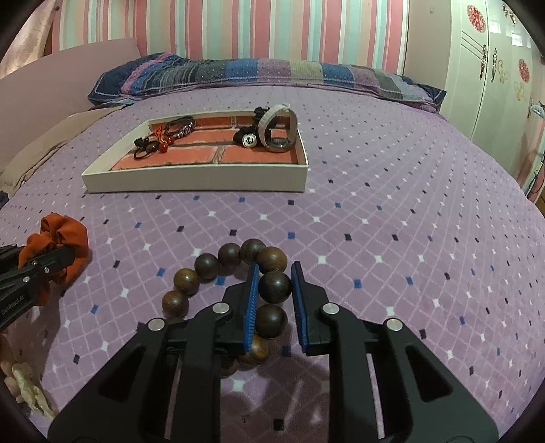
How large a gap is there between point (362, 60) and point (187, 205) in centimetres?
178.2

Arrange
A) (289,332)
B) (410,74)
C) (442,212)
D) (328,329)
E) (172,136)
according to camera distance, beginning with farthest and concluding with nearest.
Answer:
1. (410,74)
2. (172,136)
3. (442,212)
4. (289,332)
5. (328,329)

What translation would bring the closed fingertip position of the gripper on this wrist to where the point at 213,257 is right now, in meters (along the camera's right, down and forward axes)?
(-0.045, -0.006, 0.021)

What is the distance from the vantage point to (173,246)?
0.578 feet

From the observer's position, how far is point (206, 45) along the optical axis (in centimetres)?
119.8

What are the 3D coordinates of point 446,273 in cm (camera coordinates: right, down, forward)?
(17.6, 5.7, 15.2)

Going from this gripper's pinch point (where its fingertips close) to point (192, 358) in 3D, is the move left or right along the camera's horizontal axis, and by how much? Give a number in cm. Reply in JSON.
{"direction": "left", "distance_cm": 2.4}

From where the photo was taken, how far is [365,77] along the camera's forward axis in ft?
2.853

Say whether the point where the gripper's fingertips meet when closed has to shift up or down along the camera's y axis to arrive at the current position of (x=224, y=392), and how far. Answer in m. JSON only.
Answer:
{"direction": "down", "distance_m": 0.070}

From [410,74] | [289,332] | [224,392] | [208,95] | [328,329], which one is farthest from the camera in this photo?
[410,74]

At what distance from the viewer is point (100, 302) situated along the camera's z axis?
12.3 centimetres

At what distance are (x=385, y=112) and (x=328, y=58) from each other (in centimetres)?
105.0

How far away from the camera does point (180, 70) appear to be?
88.3 centimetres

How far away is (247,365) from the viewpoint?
0.107 meters

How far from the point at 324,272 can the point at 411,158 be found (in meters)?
0.340

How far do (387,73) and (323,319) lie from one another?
1.640 meters

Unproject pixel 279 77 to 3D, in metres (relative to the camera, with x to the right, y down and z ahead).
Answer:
(0.037, -0.681, 0.867)

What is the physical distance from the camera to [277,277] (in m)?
0.110

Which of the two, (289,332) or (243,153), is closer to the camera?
(289,332)

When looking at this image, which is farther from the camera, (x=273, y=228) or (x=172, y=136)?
(x=172, y=136)

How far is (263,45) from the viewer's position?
1213mm

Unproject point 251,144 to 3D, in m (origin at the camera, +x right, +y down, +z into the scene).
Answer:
(-0.032, -0.115, 0.324)

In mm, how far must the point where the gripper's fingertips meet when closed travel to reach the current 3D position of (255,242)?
27

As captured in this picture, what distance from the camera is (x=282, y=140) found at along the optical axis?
12.78 inches

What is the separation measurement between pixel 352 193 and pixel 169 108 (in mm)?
673

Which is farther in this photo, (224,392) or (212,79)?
(212,79)

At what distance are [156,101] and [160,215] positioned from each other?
83.1 cm
